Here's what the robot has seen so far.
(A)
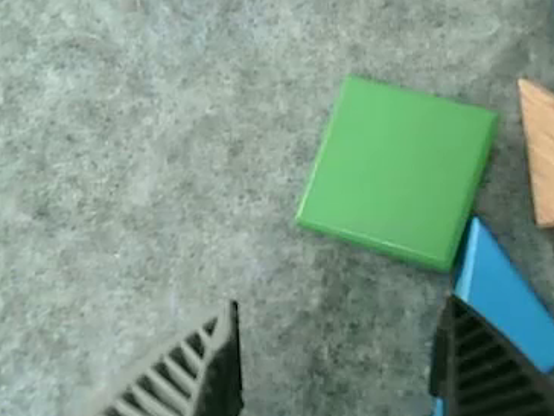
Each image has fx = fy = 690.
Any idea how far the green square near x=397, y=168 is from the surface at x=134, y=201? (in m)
About 0.056 m.

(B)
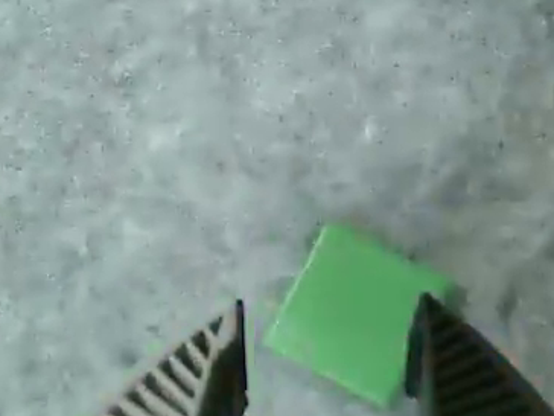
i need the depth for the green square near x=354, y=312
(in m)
About 0.153 m.

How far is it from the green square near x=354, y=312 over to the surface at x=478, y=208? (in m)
About 0.039 m.

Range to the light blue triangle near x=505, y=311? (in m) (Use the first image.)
About 0.123 m.

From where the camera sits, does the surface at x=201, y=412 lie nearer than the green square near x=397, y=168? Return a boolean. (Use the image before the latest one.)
True

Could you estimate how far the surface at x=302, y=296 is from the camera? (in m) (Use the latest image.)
About 0.155 m.

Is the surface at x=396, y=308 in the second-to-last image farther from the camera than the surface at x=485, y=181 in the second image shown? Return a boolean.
False

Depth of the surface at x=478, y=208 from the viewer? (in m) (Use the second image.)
About 0.161 m.

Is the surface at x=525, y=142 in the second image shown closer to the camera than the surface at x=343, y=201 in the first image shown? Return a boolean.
False

